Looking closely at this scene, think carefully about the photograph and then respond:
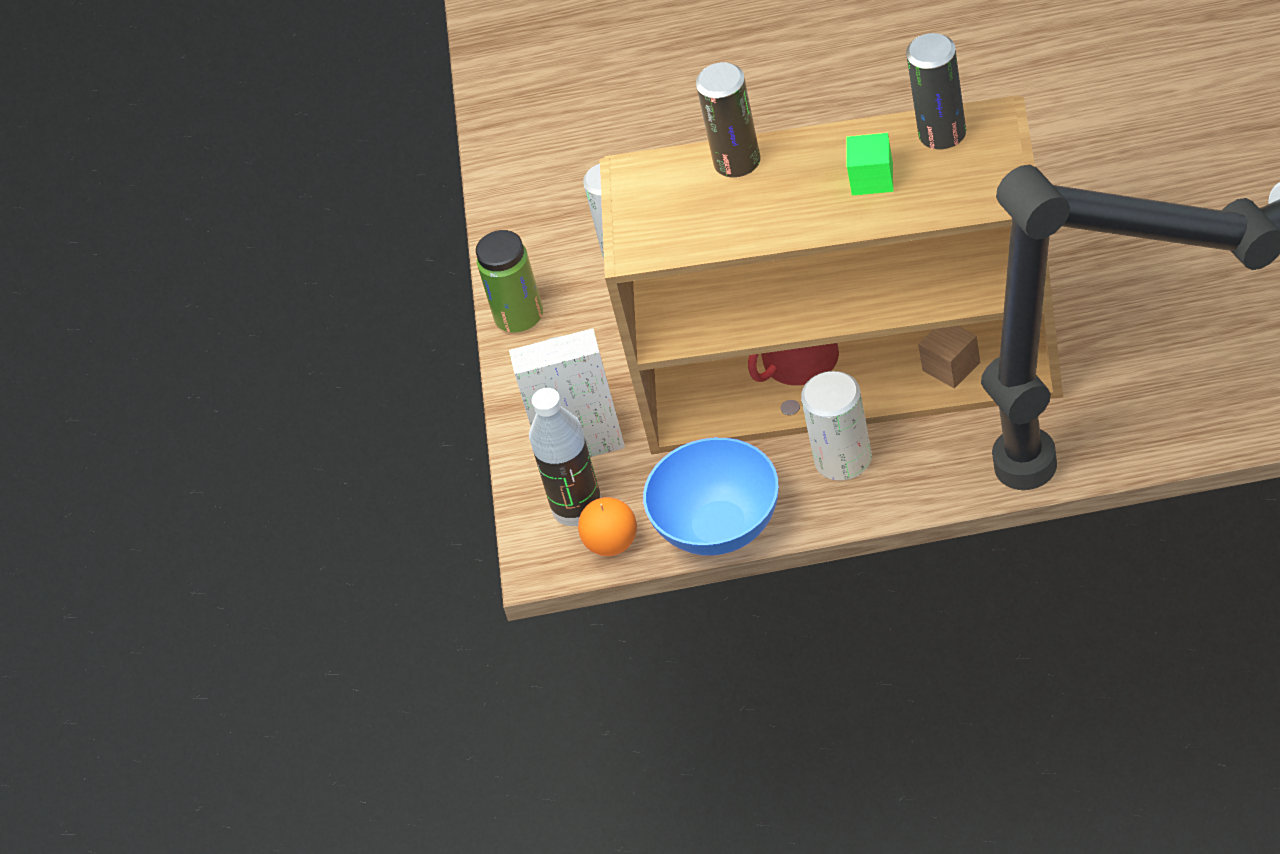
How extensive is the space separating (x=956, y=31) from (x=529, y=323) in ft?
2.251

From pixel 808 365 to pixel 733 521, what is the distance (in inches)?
8.40

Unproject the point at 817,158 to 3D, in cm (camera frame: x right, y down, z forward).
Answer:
(19.6, -29.7, 372.7)

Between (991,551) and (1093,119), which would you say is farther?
(991,551)

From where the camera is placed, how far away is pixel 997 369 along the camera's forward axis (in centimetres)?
367.7

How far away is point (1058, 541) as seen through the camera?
4.734 m

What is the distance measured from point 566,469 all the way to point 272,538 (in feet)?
4.266

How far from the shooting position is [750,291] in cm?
381.7

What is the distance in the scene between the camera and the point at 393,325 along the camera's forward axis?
17.107 ft

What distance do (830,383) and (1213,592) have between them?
3.557 ft

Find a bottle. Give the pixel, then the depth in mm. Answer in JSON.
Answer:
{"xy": [562, 458], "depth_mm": 3755}

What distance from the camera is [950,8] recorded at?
4.285 metres

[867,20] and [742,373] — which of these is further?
[867,20]

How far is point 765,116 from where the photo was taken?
13.835ft

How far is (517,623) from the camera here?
4802mm

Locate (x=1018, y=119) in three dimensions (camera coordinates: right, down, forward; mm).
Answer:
(417, -339, 3713)

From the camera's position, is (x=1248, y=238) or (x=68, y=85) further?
(x=68, y=85)

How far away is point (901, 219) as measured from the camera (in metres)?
3.647
